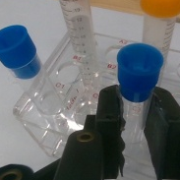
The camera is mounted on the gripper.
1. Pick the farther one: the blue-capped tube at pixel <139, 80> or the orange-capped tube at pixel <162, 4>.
orange-capped tube
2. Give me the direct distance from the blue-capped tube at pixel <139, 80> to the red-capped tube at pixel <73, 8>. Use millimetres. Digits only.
71
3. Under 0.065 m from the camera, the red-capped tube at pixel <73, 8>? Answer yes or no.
no
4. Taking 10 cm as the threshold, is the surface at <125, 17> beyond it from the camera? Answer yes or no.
yes
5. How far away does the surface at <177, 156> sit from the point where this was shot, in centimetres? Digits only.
8
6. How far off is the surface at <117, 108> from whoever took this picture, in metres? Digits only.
0.08
